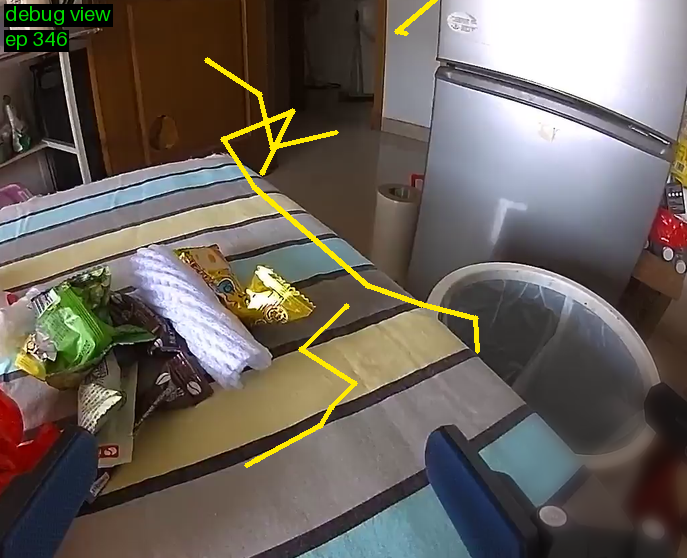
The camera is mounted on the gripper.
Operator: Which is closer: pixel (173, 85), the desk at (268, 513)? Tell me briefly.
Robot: That would be the desk at (268, 513).
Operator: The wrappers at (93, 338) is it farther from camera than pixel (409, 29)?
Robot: no
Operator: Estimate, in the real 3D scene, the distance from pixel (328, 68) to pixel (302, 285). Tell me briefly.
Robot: My estimate is 3.52 meters.
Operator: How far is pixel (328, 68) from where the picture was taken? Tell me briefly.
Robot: Depth: 3.28 meters.
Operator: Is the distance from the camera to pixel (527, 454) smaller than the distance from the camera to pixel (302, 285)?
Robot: yes
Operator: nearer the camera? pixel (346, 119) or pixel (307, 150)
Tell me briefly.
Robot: Pixel (307, 150) is closer.
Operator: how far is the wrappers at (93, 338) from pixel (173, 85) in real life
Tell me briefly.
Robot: About 1.31 meters.
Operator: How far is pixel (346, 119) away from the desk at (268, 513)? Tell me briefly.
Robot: It's about 2.99 meters.
